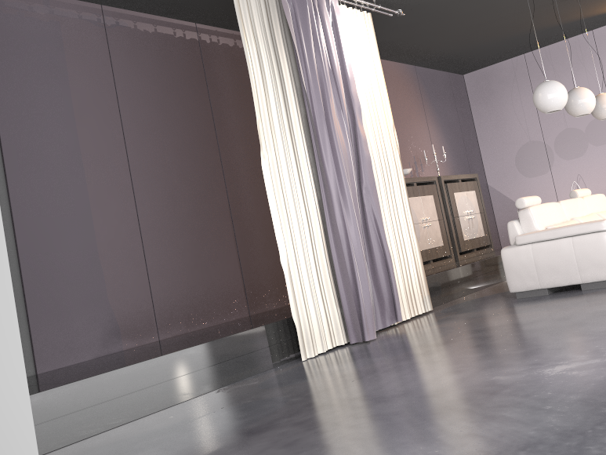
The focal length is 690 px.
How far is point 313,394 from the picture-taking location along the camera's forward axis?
3.63 m

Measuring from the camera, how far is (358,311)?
5.21 meters

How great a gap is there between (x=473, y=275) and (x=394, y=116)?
244 centimetres

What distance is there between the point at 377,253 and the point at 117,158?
7.13 feet

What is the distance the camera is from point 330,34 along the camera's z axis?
5591 mm

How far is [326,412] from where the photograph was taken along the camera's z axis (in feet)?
10.4

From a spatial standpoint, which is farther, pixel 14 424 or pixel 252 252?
pixel 252 252

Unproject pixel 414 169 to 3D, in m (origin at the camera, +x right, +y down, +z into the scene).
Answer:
(1.43, -0.74, 8.86)

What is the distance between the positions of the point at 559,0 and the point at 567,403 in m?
6.37

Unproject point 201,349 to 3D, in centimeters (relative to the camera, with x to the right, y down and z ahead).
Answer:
(-63, 76, 442)

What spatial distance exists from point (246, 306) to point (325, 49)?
7.64 ft

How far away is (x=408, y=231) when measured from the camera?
6.26 m

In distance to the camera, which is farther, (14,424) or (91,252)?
(91,252)

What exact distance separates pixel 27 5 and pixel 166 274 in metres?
2.25

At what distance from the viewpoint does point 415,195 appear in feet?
26.1

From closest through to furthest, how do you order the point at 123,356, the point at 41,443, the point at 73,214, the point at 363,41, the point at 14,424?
the point at 14,424, the point at 41,443, the point at 123,356, the point at 73,214, the point at 363,41

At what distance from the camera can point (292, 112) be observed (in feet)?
17.4

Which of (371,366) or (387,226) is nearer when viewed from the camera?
(371,366)

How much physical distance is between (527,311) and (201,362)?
239cm

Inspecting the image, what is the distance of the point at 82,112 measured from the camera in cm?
525

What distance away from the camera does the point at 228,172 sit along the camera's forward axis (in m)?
6.30

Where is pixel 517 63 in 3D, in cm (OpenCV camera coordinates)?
(315, -241, 998)

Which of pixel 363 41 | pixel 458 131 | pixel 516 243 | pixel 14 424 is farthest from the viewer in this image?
pixel 458 131
